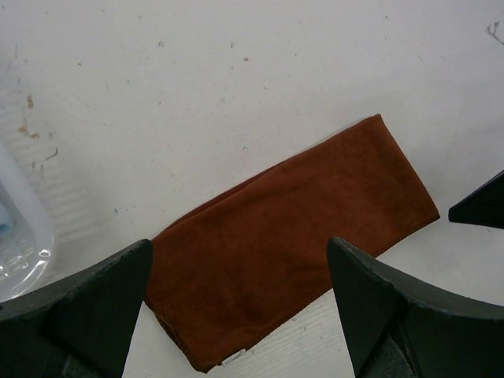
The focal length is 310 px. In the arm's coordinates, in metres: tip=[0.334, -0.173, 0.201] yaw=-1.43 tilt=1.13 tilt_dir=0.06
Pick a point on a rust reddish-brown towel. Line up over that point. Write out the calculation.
Rust reddish-brown towel: pixel (240, 264)
Spot straight below the gripper: (216, 262)
Offset right in the picture ≈ 0.024 m
Offset up in the picture ≈ -0.001 m
Picture right, in the arm's axes = (cos(yaw), sin(yaw)) = (cos(-1.43), sin(-1.43)) = (0.140, -0.990)
Picture up, in the arm's axes = (-sin(yaw), cos(yaw)) = (0.990, 0.140)
Move = offset right * picture right + offset up * picture up = 0.024 * (0.140, -0.990) + (-0.001) * (0.990, 0.140) = (0.002, -0.024) m
Goal = tip + move = (0.334, -0.173) + (0.002, -0.024) = (0.336, -0.197) m
Distance to move = sqrt(0.002^2 + (-0.024)^2) = 0.024 m
Lined up to begin with (within 0.02 m)? 0.024 >= 0.02, so no
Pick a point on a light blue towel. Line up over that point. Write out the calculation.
Light blue towel: pixel (5, 220)
Spot straight below the gripper: (216, 262)
Offset right in the picture ≈ -0.188 m
Offset up in the picture ≈ 0.031 m
Picture right, in the arm's axes = (cos(yaw), sin(yaw)) = (cos(-1.43), sin(-1.43)) = (0.140, -0.990)
Picture up, in the arm's axes = (-sin(yaw), cos(yaw)) = (0.990, 0.140)
Move = offset right * picture right + offset up * picture up = -0.188 * (0.140, -0.990) + 0.031 * (0.990, 0.140) = (0.004, 0.190) m
Goal = tip + move = (0.334, -0.173) + (0.004, 0.190) = (0.338, 0.017) m
Distance to move = sqrt(0.004^2 + 0.190^2) = 0.190 m
Lined up to begin with (within 0.02 m)? 0.190 >= 0.02, so no
